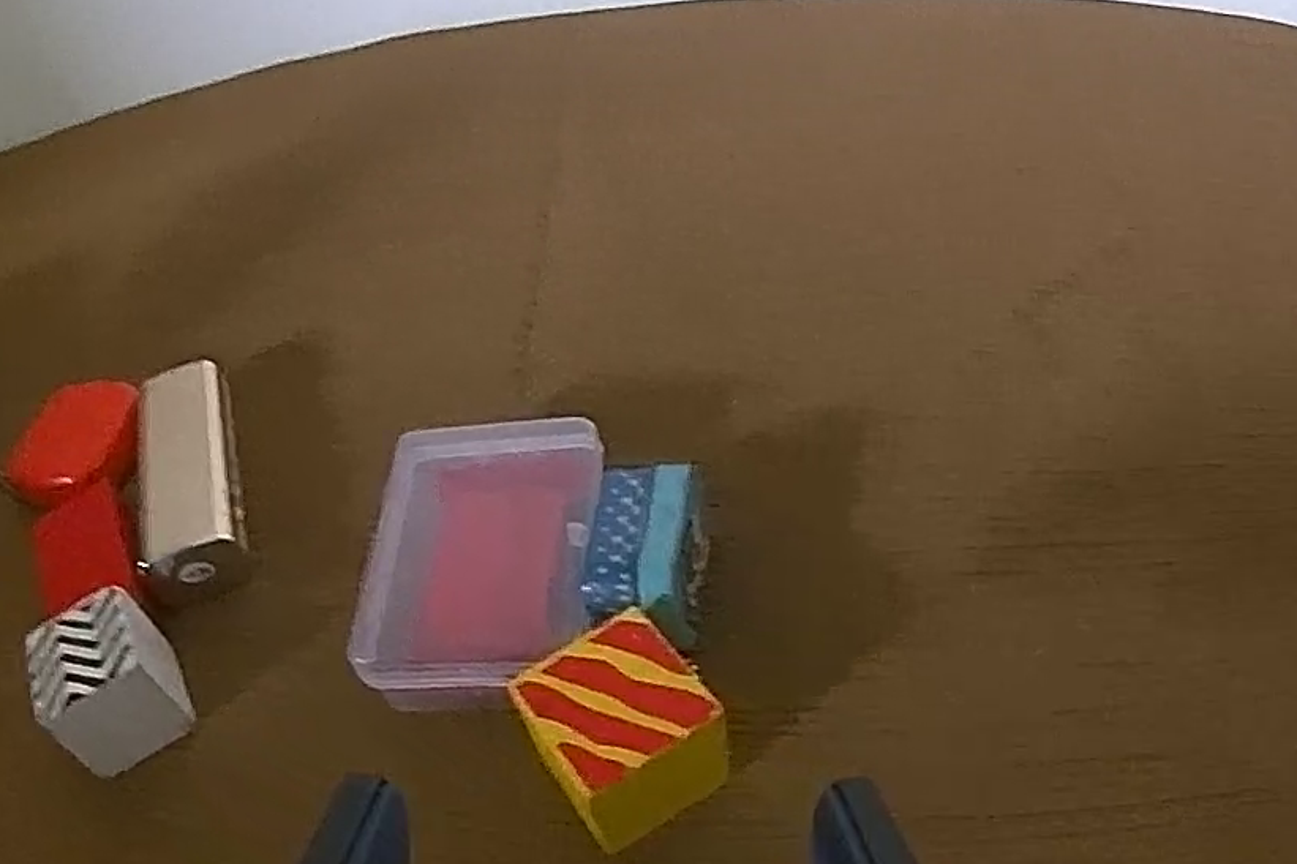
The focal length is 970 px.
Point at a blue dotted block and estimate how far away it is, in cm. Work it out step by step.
Position in the image: (656, 533)
Opposite edges: (586, 547), (703, 560)
Span in pixels = sqrt((703 - 586)**2 + (560 - 547)**2) = 118 px
Physical span ~ 2.6 cm
Depth = focal length * physical span / span in pixels = 970 * 2.6 / 118 = 21.4 cm
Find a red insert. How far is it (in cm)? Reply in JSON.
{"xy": [481, 566], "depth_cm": 22.2}
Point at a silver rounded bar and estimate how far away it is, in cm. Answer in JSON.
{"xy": [190, 485], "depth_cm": 25.0}
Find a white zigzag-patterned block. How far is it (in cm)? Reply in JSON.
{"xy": [100, 691], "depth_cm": 19.9}
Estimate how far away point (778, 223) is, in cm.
31.7
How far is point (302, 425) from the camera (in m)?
0.288
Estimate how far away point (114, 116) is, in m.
0.522
